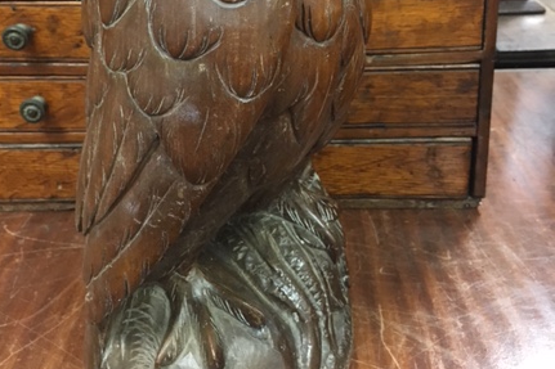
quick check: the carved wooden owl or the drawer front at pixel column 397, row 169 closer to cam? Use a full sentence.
In the comparison between the carved wooden owl and the drawer front at pixel column 397, row 169, the closer to the camera is the carved wooden owl.
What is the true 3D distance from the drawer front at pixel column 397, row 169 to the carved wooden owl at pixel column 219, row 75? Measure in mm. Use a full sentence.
A string stretched from the drawer front at pixel column 397, row 169 to the carved wooden owl at pixel column 219, row 75 would measure 269 mm.
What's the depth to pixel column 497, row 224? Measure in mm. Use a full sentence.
From the lens, pixel column 497, row 224 is about 601 mm away.
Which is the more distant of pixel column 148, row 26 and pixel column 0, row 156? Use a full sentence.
Of pixel column 148, row 26 and pixel column 0, row 156, the one sitting further away is pixel column 0, row 156.
